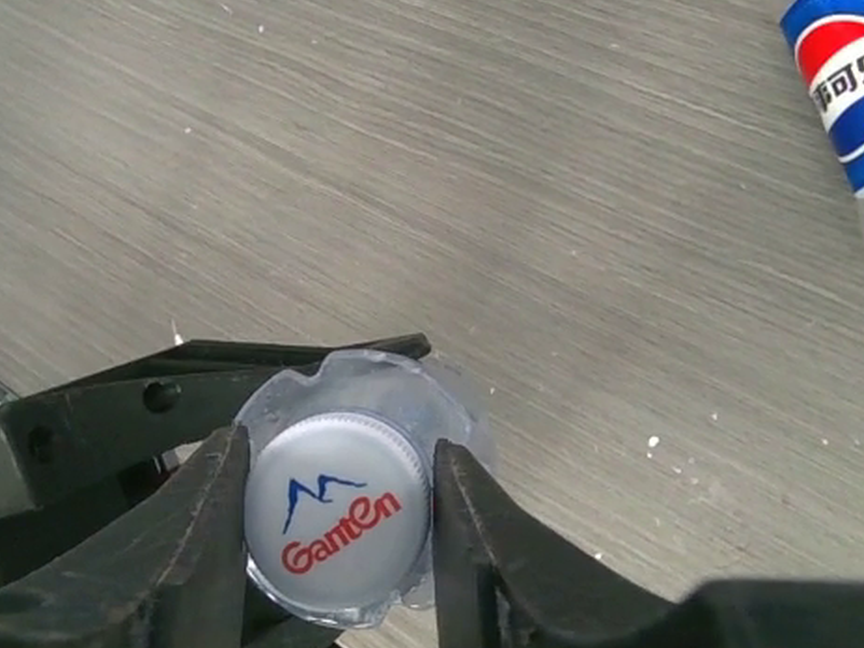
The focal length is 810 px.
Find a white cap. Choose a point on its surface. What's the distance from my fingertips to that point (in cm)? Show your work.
Where the fingertips would meet: at (342, 456), depth ≈ 14.9 cm
White cap: at (340, 484), depth ≈ 13.3 cm
Forward = object depth - fingertip depth = 13.3 - 14.9 = -1.6 cm
Right of the fingertips ≈ 0.0 cm
Down from the fingertips ≈ 0.3 cm
Straight-line distance = √(forward² + right² + down²) = √((-1.6)² + 0.0² + 0.3²) = 1.6 cm
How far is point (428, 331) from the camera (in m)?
0.420
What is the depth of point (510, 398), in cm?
40.4
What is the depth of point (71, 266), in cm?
52.8
